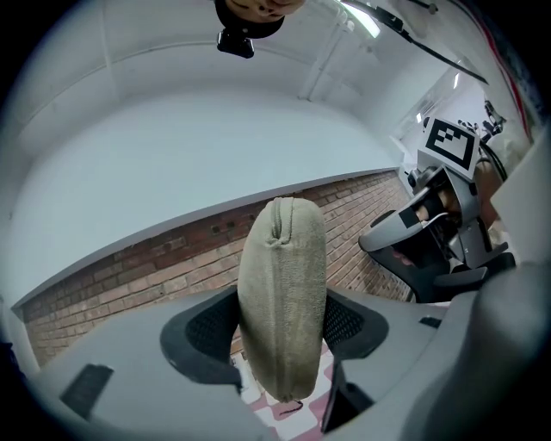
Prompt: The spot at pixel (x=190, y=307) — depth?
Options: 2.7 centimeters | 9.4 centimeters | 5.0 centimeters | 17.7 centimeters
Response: 5.0 centimeters

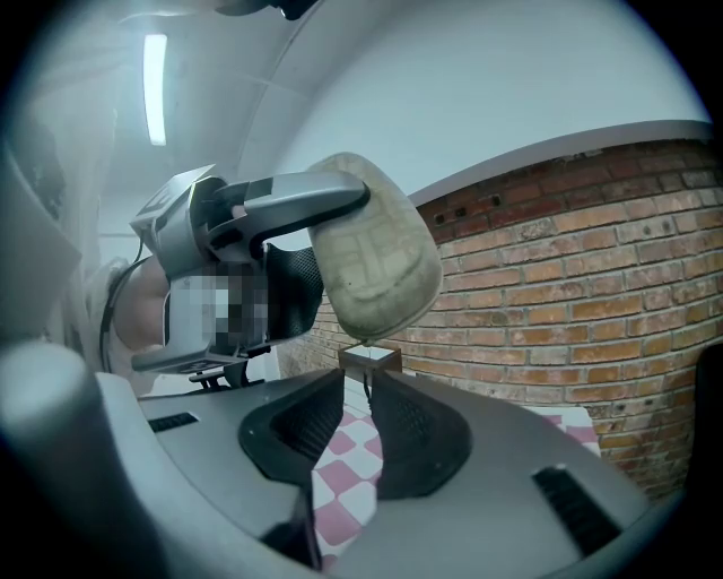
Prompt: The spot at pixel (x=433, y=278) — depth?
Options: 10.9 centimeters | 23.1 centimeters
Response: 10.9 centimeters

